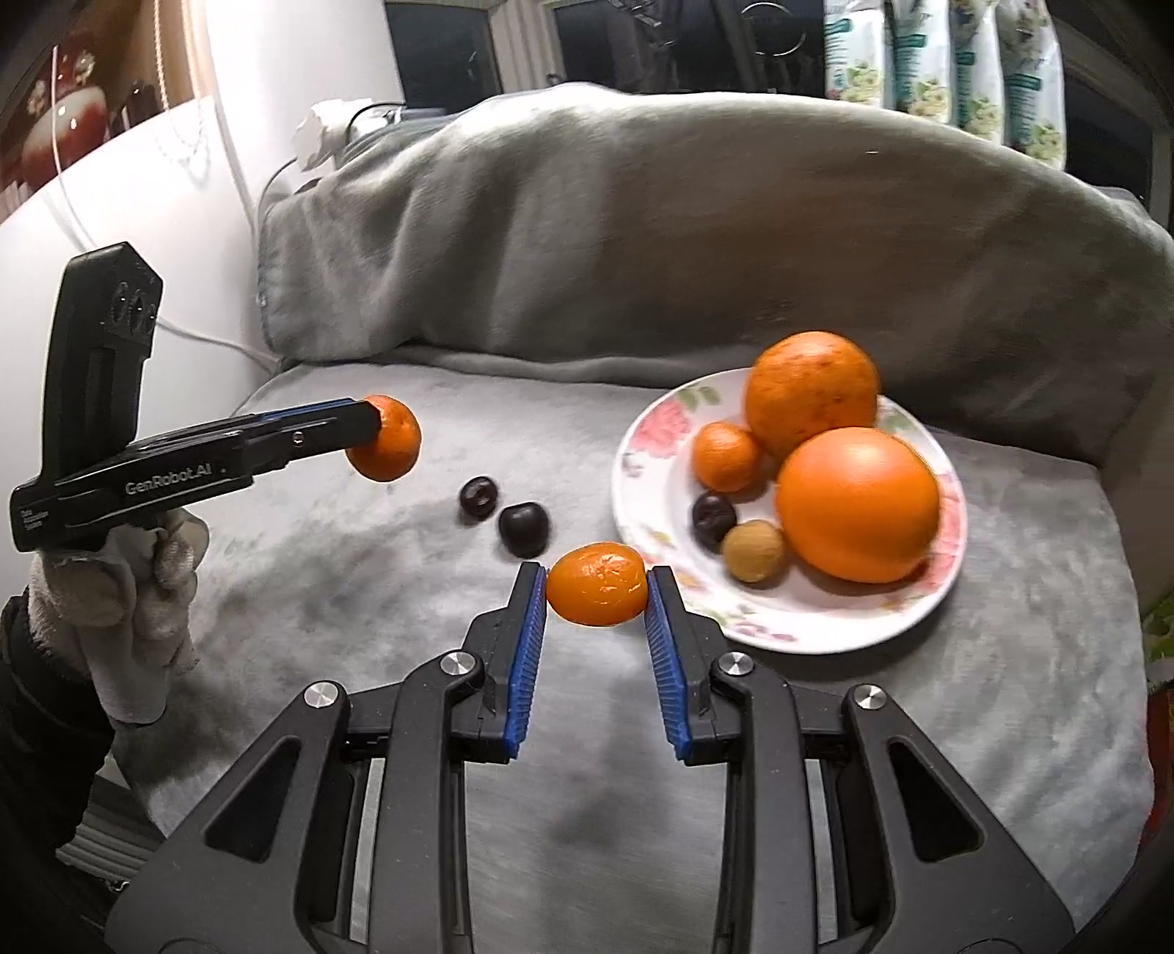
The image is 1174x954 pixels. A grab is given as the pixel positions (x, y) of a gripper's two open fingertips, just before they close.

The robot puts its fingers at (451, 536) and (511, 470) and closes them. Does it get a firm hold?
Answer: Yes

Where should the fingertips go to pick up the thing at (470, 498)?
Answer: [[442, 525], [521, 478]]

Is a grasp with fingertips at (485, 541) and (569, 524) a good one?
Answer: Yes

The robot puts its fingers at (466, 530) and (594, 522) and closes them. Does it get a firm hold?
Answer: Yes

